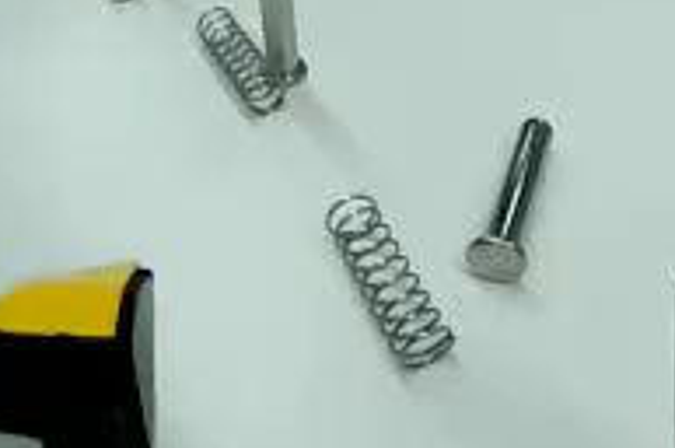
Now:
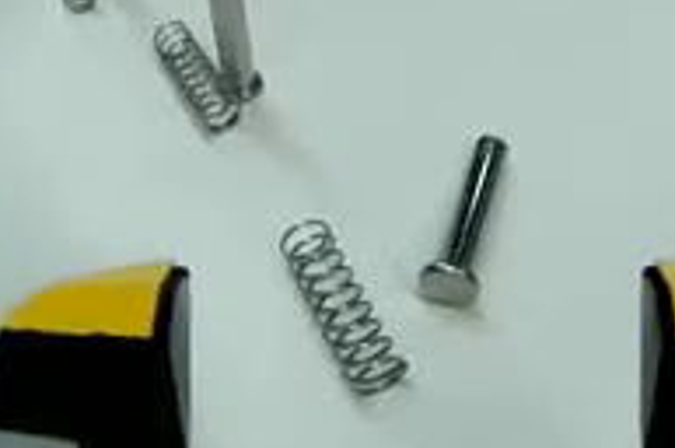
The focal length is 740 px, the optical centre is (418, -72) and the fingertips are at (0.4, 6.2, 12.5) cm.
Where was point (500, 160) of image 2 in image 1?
[545, 142]
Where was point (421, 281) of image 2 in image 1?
[468, 256]
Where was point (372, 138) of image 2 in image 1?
[417, 121]
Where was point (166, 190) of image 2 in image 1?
[207, 171]
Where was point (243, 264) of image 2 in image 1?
[284, 241]
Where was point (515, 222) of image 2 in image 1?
[561, 202]
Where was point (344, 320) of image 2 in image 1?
[390, 293]
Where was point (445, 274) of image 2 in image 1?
[493, 248]
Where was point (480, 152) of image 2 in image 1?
[525, 133]
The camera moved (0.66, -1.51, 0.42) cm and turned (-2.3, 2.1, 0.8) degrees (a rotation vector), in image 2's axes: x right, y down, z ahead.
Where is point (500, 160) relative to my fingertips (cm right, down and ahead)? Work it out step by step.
Same point in image 1: (545, 142)
Lens distortion: small
With the camera's turn undone = (545, 142) rotated by (2.3, -2.1, -0.8) degrees = (519, 107)
Disparity in y = 107 - 160 = -53 px
Pixels from centre = 107 - (-72) = 179 px
Depth = (focal length * move down - pixels from centre * move ahead) / disparity = (740 * (-1.51) - 179 * 0.42) / (-53) = (-1117.4 - 75.18) / (-53) = -1192.58 / (-53) = 22.5 cm
Right of the camera ≈ 2.6 cm
Down from the camera ≈ 7.4 cm
Offset = (right, down, depth) - fingertips = (2.6, 7.4, 22.5) - (0.4, 6.2, 12.5) = (2.2, 1.2, 10.0) cm
Is that point where the fingertips would close? no
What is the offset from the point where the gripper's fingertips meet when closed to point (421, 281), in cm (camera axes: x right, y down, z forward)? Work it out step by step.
Same point in image 1: (468, 256)
Lens distortion: too large to triangulate
Depth by eye ≈ 18.2 cm
Right of the camera ≈ 0.1 cm
Down from the camera ≈ 9.4 cm
Offset = (right, down, depth) - fingertips = (0.1, 9.4, 18.2) - (0.4, 6.2, 12.5) = (-0.3, 3.2, 5.7) cm
Is that point where the fingertips would close? no
